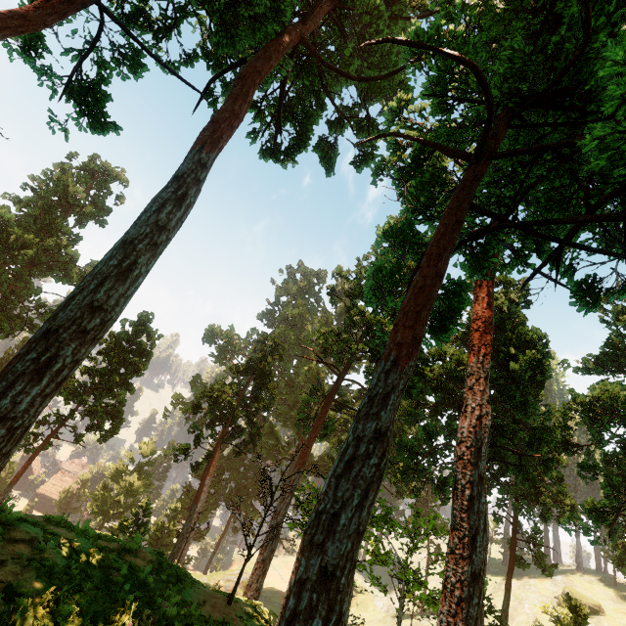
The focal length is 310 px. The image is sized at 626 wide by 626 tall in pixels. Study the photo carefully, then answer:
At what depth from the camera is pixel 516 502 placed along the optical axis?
3294 centimetres

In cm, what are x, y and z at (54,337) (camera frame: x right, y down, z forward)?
(-524, 51, 634)

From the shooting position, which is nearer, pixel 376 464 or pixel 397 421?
pixel 376 464

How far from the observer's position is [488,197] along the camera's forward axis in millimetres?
9602

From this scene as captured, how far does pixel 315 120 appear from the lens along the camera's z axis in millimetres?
19359

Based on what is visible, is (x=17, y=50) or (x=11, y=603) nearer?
(x=11, y=603)

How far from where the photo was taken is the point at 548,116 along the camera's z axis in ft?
29.4

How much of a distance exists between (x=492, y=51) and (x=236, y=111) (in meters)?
7.31

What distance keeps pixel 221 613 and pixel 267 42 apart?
835 inches

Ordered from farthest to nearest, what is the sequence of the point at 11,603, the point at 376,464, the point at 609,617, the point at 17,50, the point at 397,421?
the point at 609,617, the point at 397,421, the point at 17,50, the point at 11,603, the point at 376,464

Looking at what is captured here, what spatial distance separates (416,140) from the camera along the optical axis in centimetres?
788

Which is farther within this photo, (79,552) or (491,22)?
(79,552)

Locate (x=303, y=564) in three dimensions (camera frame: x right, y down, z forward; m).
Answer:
(-0.09, 2.42, 3.01)

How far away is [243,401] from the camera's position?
33562 mm

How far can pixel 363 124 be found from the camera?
20203 millimetres

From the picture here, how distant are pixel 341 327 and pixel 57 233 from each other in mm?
51941

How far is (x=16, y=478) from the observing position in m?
27.1

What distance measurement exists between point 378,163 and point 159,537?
164ft

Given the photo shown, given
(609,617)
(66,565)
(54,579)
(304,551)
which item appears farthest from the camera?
(609,617)

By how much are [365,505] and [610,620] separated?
86707 millimetres

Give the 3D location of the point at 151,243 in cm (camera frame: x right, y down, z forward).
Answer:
(-394, -170, 762)

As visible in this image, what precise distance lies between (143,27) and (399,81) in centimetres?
1260

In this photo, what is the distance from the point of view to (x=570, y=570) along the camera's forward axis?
2830 inches
